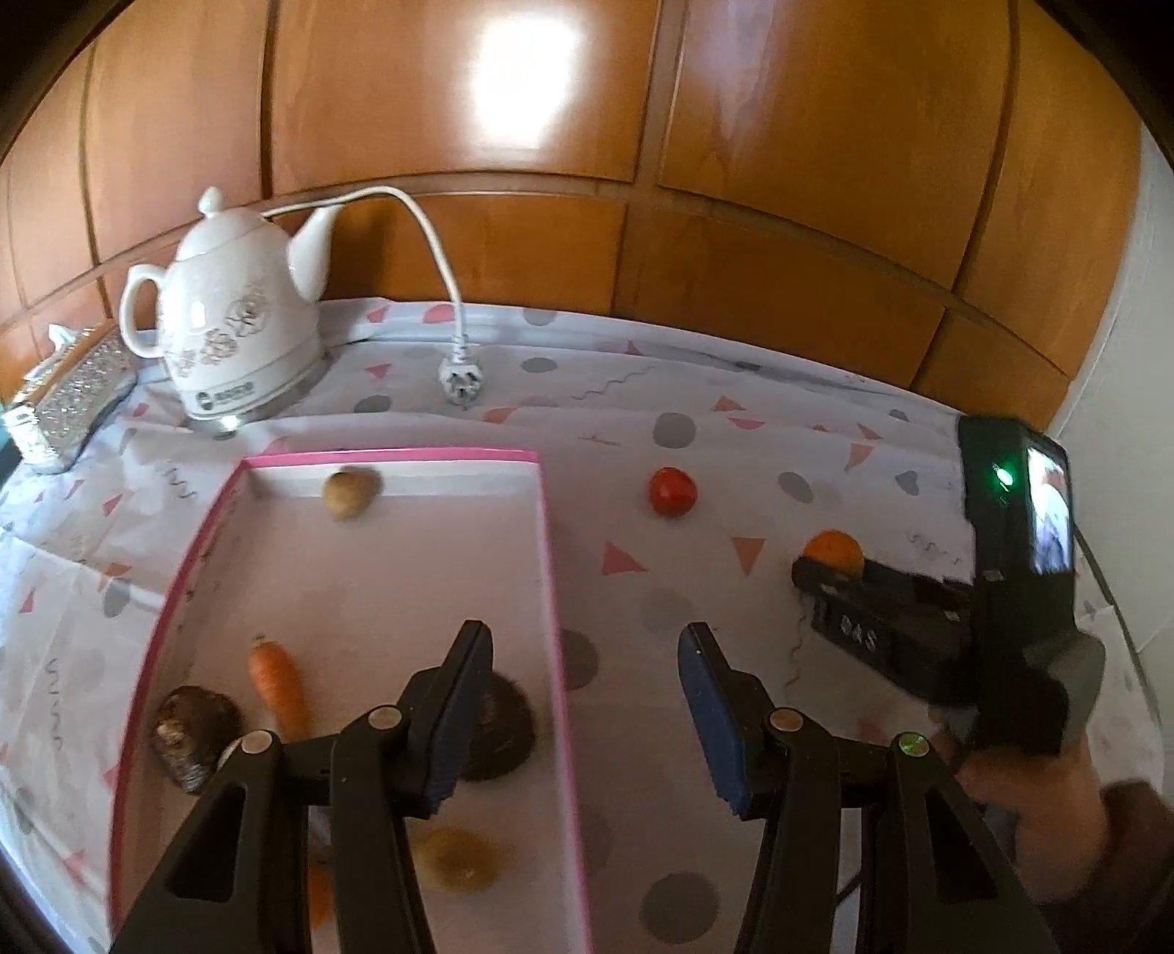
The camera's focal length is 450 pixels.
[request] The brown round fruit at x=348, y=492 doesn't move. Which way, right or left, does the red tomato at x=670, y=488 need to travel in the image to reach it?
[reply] left
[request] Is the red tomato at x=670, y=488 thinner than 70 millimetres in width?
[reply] Yes.
